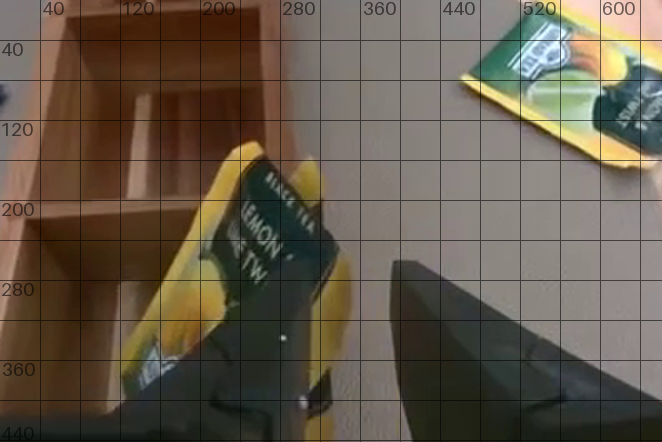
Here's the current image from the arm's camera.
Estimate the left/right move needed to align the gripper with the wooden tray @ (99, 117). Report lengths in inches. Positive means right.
-3.2
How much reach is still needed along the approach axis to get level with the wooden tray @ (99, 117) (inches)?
4.8
